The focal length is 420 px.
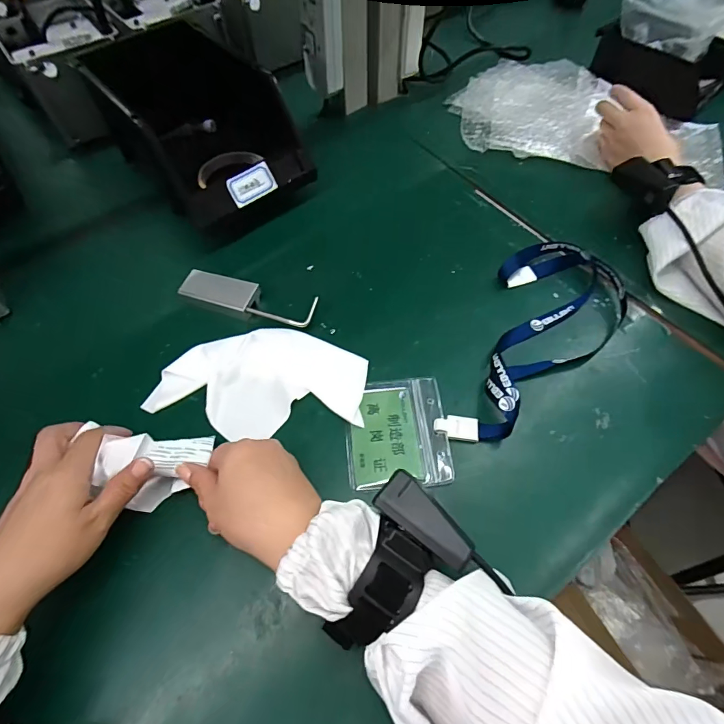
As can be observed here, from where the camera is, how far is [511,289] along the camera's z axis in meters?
0.447

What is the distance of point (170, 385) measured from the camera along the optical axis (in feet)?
1.287

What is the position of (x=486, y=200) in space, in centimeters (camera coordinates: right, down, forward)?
(15.3, -19.8, 51.7)

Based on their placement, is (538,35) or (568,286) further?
(538,35)

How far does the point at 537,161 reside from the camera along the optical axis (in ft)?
1.815

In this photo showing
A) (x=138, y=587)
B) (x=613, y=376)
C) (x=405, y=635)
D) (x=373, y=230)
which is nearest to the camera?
(x=405, y=635)

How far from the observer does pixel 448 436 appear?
35.9 cm

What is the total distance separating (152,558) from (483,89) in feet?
2.293

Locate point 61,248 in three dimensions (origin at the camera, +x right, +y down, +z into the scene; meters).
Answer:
(-0.351, -0.133, 0.490)

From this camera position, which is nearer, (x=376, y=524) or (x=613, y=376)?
(x=376, y=524)

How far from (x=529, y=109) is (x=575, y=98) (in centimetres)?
6.3

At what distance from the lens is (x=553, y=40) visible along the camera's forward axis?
2.671 ft

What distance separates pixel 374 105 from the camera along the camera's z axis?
61.8 cm

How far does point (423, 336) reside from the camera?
43.0 cm

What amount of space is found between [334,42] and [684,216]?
44.2 cm

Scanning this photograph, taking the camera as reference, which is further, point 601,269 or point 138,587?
point 601,269

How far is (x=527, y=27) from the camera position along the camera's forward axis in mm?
806

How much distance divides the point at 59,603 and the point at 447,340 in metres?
0.377

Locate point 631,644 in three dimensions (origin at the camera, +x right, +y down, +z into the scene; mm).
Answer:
(468, 490, 730)

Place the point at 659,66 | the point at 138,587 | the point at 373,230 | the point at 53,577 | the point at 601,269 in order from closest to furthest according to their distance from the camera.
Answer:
the point at 53,577
the point at 138,587
the point at 601,269
the point at 373,230
the point at 659,66

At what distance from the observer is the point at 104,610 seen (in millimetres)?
302

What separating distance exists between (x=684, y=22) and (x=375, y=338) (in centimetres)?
61.1

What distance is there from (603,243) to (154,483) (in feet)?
1.699
